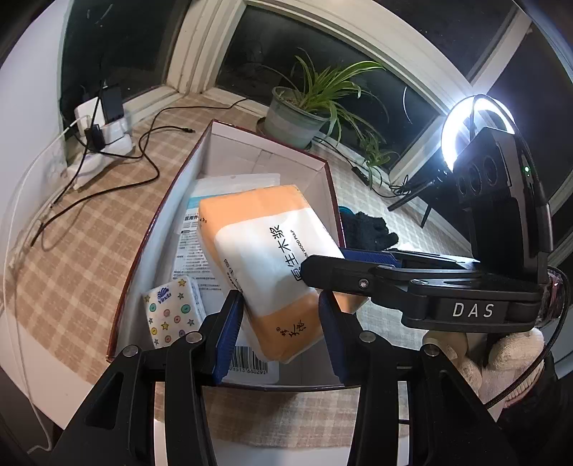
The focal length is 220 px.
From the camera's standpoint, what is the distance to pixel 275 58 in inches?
17.88

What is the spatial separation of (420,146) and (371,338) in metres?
0.684

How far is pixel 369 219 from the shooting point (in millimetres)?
404

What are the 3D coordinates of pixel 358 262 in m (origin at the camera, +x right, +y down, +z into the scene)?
(0.041, 0.013, 0.112)

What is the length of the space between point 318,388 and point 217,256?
119mm

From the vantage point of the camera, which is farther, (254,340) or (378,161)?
(378,161)

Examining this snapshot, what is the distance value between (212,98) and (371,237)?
0.561 m

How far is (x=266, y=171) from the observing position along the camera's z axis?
0.345 m

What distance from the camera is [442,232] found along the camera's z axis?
712 mm

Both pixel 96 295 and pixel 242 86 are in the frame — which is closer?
pixel 96 295

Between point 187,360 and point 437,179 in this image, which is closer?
point 187,360

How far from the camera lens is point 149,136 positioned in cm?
33.6

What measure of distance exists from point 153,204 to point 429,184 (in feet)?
2.110

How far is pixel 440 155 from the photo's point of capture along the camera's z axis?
51.1cm

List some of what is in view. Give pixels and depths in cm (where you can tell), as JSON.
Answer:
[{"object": "small star-patterned tissue pack", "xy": [170, 312], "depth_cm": 16.1}, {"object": "potted plant", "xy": [301, 111], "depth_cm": 39.9}, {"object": "ring light", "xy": [462, 121]}, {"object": "open red-edged box", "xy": [222, 151], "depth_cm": 31.1}]

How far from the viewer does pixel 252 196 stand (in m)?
0.141

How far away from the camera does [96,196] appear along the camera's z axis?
9.08 inches

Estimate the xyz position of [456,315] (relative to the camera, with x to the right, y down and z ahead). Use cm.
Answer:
(6.7, 2.9, 6.1)
